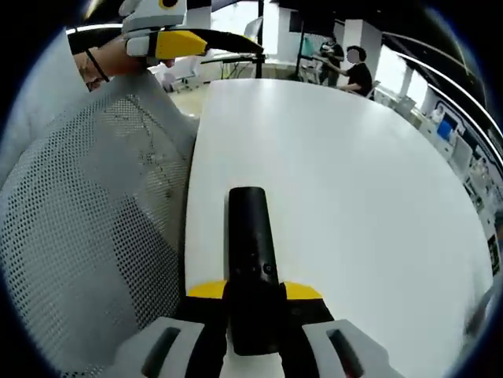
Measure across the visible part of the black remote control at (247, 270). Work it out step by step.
Real span ≈ 3.3 cm
Edge pixels: (229, 272), (276, 269)
Span in pixels = √((276 − 229)² + (272 − 269)²) = 47 px
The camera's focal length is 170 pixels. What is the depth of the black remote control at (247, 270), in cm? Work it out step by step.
Depth = focal length × real span ÷ span in pixels = 170 × 3.3 ÷ 47 = 11.9 cm
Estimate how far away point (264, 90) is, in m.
0.46
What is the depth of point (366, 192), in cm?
19.0
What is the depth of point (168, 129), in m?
0.20
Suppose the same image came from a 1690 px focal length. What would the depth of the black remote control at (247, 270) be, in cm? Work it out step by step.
Depth = focal length × real span ÷ span in pixels = 1690 × 3.3 ÷ 47 = 118.7 cm
